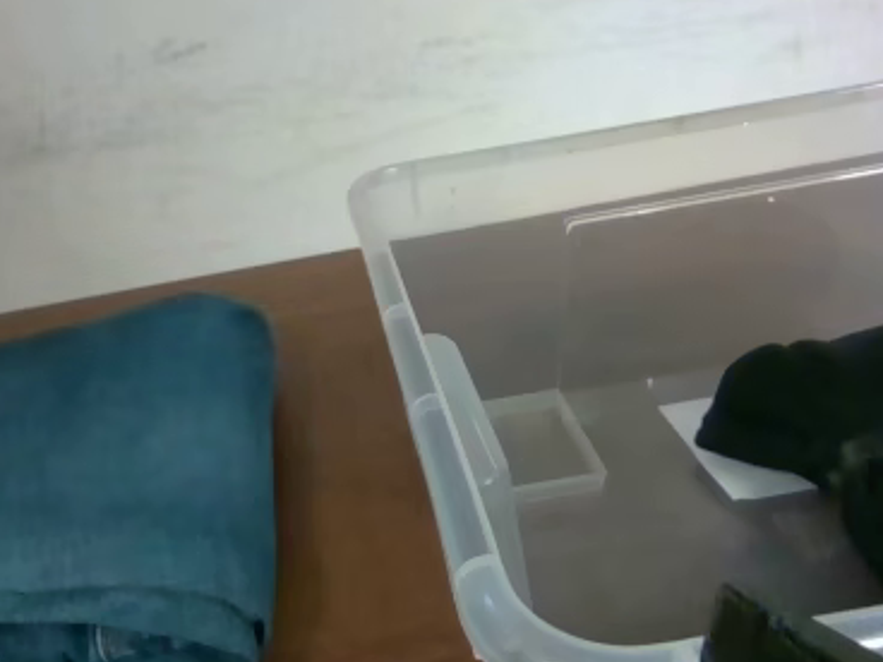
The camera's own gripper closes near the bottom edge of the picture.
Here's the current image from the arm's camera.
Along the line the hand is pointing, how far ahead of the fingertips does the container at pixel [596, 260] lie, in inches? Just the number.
11.2
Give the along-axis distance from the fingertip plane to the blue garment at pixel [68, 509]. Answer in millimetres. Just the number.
186
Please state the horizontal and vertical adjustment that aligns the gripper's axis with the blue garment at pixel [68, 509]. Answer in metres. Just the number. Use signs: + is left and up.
+0.108, -0.124
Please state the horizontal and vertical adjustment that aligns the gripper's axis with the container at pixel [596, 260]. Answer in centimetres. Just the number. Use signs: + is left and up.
-12.6, -5.1
